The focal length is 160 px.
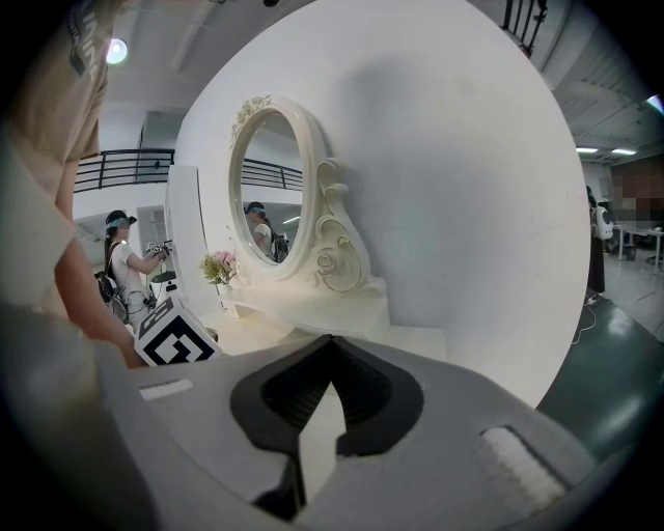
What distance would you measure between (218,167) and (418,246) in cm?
111.7

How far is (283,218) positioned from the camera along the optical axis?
497 millimetres

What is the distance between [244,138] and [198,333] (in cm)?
73.0

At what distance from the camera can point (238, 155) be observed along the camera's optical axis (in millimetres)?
541

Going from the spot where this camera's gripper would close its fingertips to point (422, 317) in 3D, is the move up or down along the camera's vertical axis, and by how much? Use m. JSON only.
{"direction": "down", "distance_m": 0.084}

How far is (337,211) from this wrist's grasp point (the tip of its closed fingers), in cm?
28.7

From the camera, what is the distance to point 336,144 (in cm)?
35.0

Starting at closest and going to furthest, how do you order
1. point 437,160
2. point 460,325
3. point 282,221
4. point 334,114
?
point 437,160 < point 460,325 < point 334,114 < point 282,221

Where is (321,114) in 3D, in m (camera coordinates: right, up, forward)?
(-0.030, 0.412, 0.347)

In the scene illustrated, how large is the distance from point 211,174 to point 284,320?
1133mm

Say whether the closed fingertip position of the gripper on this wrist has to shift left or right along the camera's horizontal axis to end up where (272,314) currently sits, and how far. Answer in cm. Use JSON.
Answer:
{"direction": "left", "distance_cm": 14.2}

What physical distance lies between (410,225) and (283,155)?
44.0cm

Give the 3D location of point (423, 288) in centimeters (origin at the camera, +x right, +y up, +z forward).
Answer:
(20.6, -6.4, 32.0)

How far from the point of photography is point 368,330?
243mm

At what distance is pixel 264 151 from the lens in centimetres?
49.4

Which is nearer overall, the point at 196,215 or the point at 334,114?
the point at 334,114

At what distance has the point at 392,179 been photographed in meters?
0.307

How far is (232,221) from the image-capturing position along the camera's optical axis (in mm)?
607

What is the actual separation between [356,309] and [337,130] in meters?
0.442

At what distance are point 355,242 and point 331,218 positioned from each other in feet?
0.249

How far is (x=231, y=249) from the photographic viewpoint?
78.1cm

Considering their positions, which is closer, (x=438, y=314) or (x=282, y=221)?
(x=438, y=314)

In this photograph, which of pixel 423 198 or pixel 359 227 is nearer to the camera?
pixel 423 198

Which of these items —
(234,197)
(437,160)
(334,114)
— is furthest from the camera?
(234,197)

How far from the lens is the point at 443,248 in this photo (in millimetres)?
282

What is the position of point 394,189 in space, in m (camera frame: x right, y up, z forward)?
(0.137, 0.155, 0.310)

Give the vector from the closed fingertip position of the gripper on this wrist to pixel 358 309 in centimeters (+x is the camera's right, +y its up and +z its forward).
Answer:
(6.2, -4.8, 20.4)
